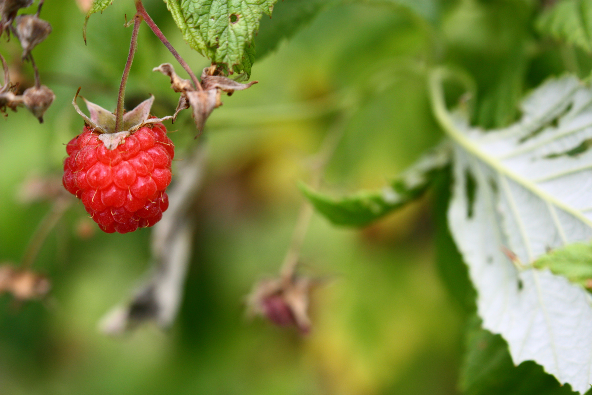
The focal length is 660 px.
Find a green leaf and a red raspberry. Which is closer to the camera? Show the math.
Green leaf: pixel (383, 198), depth ≈ 11.9 cm
Red raspberry: pixel (121, 177), depth ≈ 9.6 cm
Compare the depths: 9.6 < 11.9
Answer: red raspberry
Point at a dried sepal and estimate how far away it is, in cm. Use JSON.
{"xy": [200, 95], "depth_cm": 8.9}
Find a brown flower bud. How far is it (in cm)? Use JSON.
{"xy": [283, 301], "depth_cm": 14.2}
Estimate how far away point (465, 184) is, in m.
0.122
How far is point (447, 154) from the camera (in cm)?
12.8
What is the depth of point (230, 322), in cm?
21.1
